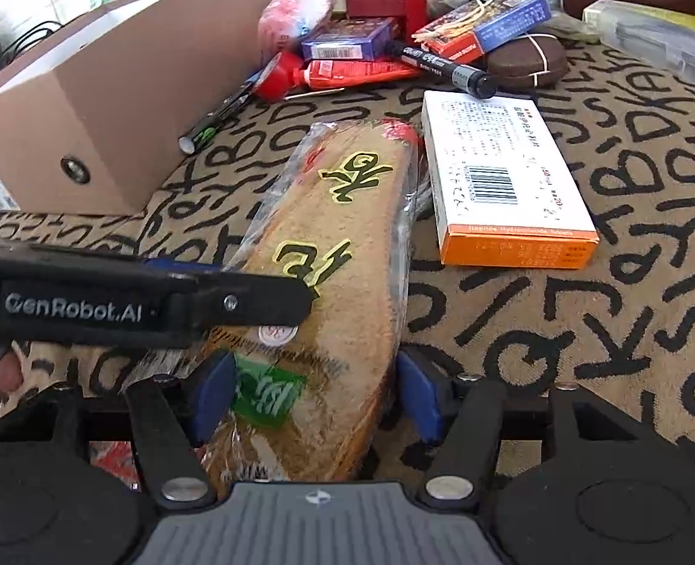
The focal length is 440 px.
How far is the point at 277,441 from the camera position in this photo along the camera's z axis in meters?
0.124

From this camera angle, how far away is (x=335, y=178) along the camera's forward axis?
0.203 meters

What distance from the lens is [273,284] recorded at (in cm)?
14.3

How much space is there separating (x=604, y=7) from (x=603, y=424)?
42.9 centimetres

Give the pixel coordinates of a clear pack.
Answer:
(348, 233)

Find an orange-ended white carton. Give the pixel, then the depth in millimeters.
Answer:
[505,173], 190 millimeters

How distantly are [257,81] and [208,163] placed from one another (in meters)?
0.101

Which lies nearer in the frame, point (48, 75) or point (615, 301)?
point (615, 301)

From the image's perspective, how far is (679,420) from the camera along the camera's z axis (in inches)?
4.75

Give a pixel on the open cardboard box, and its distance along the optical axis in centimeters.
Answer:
(113, 101), 24.6 centimeters

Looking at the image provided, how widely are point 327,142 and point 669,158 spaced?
0.660 ft

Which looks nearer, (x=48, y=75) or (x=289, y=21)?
(x=48, y=75)

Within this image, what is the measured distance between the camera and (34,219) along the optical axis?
32.9 centimetres

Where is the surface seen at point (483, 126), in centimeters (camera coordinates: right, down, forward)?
(7.1, -7.9, 21.5)

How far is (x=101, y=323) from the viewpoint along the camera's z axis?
0.096 m

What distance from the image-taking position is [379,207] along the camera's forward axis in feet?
0.597

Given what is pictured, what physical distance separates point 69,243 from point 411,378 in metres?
0.283

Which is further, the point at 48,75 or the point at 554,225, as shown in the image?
the point at 48,75

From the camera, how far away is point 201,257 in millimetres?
233

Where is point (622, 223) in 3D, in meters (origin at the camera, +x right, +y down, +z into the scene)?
(0.132, -0.026, 0.186)
